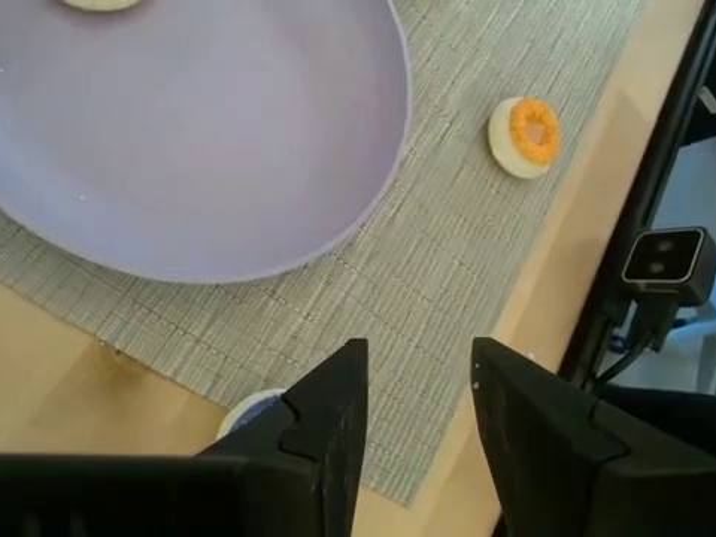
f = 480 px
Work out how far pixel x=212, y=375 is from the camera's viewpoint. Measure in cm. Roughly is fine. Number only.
20
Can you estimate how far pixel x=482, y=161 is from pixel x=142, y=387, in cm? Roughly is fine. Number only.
21
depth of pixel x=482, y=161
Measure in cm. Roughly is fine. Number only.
28
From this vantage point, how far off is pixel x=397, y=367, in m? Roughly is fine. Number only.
0.24
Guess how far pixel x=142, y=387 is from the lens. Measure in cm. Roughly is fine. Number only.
19
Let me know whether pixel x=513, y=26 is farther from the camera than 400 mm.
no
